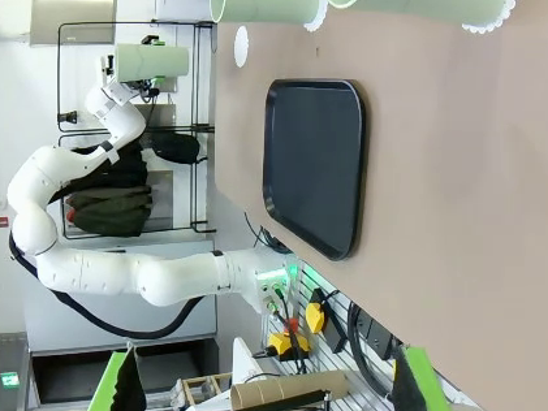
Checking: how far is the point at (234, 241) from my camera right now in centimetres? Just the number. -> 391.6
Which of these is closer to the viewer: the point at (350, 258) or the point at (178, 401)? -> point at (350, 258)
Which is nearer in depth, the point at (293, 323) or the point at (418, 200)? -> point at (418, 200)
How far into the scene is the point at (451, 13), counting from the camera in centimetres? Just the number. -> 37.7
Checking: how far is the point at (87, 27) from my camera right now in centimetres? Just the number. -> 380.4
